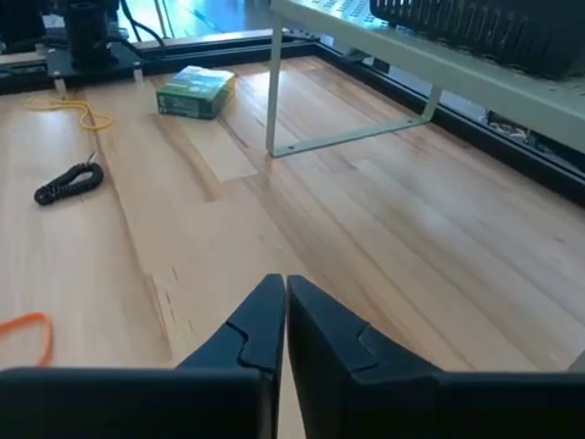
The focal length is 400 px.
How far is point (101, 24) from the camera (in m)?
0.537
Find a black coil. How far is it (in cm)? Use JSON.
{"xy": [59, 189], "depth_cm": 35.2}
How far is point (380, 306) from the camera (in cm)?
27.1
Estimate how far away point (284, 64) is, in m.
0.655
